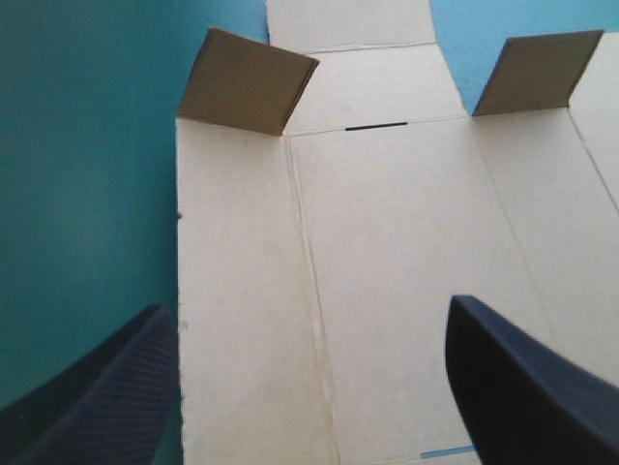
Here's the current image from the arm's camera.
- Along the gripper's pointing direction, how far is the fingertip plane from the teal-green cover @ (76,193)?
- About 28.5 cm along the axis.
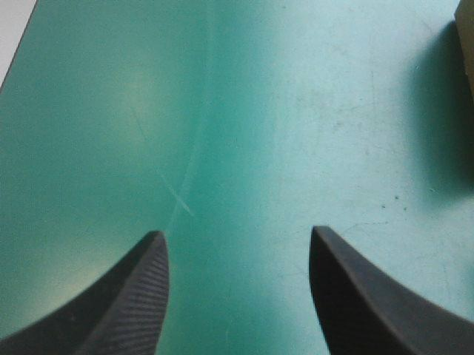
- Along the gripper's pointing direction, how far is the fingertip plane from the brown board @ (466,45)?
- About 24.5 cm along the axis.
